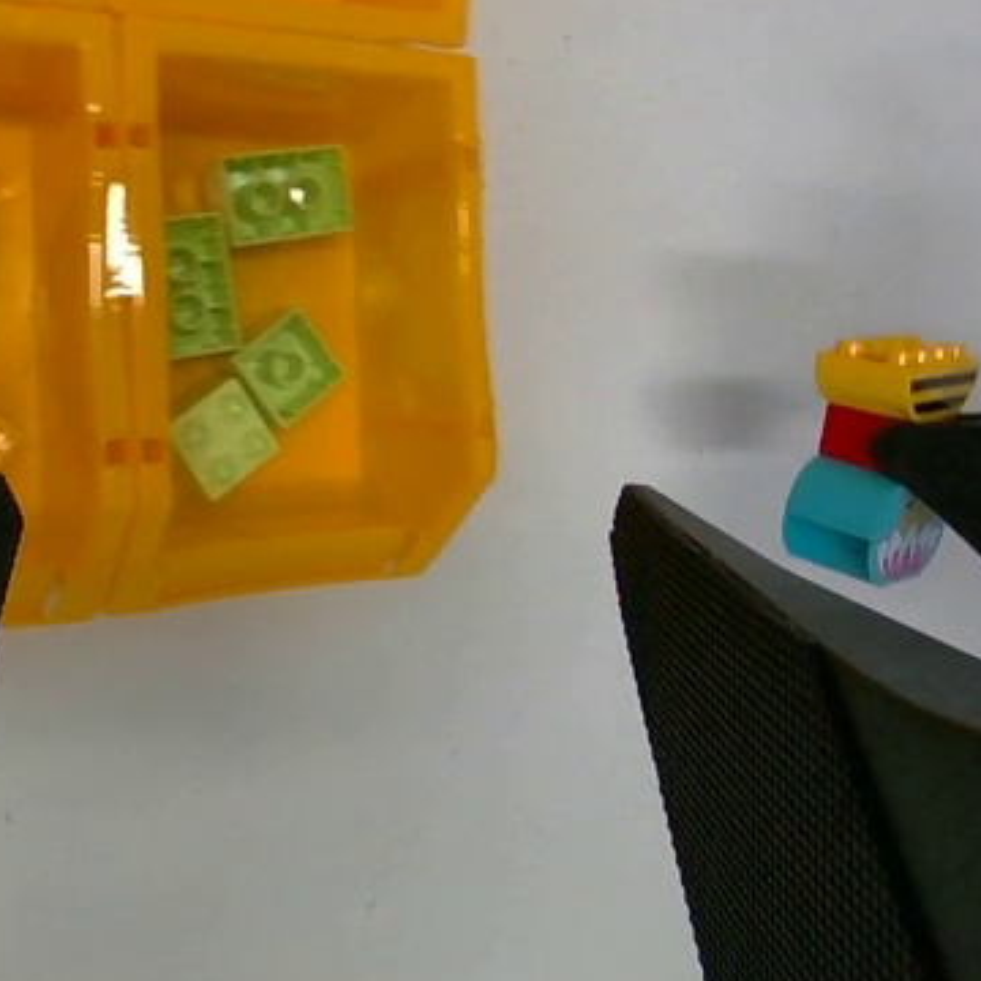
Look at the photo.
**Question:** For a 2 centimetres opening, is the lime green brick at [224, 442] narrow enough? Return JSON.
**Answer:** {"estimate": false}

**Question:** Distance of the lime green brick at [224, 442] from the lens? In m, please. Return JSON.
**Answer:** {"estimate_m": 0.370}

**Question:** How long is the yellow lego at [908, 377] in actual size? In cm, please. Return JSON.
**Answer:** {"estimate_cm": 5.2}

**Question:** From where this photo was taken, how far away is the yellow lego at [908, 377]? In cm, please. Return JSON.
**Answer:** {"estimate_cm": 35.3}

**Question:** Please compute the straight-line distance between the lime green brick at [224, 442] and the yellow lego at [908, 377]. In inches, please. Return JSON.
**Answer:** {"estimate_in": 9.1}

